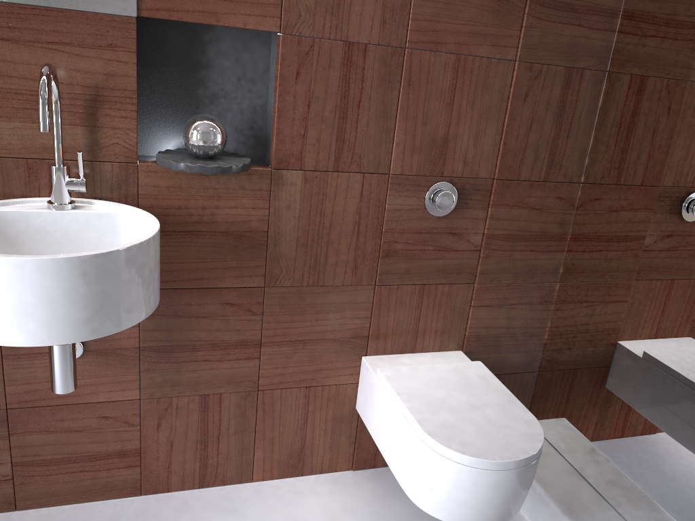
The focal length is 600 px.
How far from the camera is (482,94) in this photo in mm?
1598

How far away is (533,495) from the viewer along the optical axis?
176 cm

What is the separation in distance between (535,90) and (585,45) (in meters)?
0.18

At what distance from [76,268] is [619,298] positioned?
4.46ft

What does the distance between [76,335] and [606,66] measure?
4.93 feet

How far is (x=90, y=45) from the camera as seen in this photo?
4.23 feet

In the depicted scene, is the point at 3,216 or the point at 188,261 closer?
the point at 3,216

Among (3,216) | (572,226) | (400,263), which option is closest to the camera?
(3,216)

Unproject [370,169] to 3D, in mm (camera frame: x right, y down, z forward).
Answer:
(62, -238, 1581)

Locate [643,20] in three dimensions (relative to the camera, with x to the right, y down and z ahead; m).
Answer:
(0.77, -0.62, 1.56)

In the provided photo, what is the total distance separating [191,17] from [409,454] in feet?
3.71

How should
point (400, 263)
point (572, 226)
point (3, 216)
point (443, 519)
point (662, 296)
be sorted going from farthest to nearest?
point (572, 226), point (400, 263), point (662, 296), point (443, 519), point (3, 216)

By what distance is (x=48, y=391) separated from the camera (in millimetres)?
1522

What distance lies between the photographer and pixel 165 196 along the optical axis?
4.74ft

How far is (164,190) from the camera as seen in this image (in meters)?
1.44

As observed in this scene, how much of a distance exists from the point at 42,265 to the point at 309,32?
798 mm

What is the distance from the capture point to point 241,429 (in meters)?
1.73

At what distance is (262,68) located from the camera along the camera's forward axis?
1523mm

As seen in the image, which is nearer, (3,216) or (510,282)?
(3,216)

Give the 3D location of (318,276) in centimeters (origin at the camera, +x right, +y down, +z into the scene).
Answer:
(-8, 4, 164)

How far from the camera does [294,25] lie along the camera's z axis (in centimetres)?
140

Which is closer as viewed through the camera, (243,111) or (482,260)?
(243,111)

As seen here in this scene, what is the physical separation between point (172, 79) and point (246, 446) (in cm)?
103
